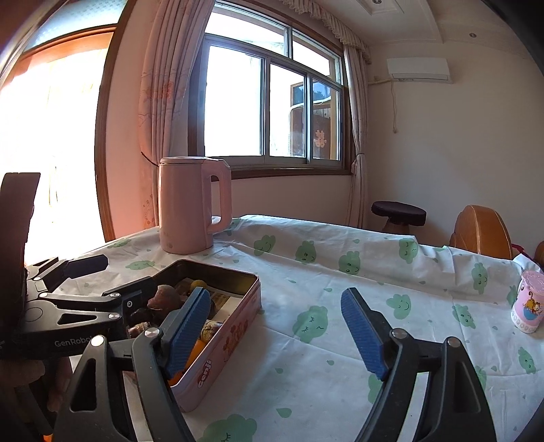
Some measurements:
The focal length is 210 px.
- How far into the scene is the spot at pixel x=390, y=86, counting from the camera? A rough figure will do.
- 176 centimetres.
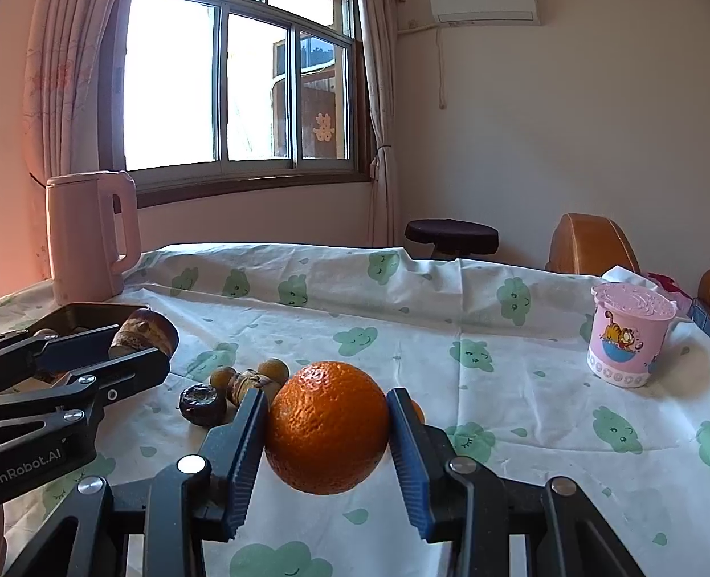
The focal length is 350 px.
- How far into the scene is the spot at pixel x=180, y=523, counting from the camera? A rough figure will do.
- 5 centimetres.
